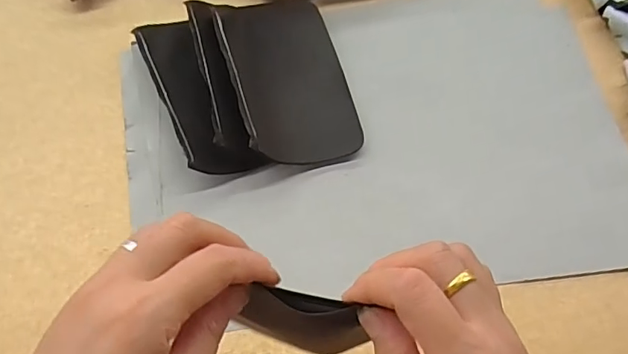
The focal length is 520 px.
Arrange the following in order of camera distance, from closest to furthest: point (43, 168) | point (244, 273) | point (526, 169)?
point (244, 273), point (43, 168), point (526, 169)

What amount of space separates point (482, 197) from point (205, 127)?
0.326 meters

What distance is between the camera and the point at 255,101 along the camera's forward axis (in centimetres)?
58.4

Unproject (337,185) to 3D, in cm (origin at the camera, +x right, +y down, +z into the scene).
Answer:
(2.6, 1.0, 58.9)

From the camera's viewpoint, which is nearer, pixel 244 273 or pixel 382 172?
pixel 244 273

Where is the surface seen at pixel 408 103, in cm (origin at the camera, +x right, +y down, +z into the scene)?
(11.6, -9.1, 64.4)

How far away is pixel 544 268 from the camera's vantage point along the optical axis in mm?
578

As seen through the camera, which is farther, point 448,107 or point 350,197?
point 448,107

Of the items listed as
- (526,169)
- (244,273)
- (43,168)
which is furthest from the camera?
(526,169)

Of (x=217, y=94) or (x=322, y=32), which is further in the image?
(x=322, y=32)

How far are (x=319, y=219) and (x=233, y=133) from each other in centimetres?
13.5

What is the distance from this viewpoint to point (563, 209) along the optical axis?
60.6 centimetres

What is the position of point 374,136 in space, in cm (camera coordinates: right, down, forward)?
(7.1, -4.7, 61.2)

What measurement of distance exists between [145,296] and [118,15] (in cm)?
55.2

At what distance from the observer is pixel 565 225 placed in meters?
0.597

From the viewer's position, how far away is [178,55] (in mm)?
595

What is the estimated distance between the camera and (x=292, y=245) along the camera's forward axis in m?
0.574

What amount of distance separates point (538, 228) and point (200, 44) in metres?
0.439

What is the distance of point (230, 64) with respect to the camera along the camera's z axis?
582 mm

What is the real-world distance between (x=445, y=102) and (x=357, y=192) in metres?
0.171

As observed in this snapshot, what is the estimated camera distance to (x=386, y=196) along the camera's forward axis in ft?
1.943

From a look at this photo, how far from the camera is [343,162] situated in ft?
1.959

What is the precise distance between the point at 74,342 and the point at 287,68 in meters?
0.480
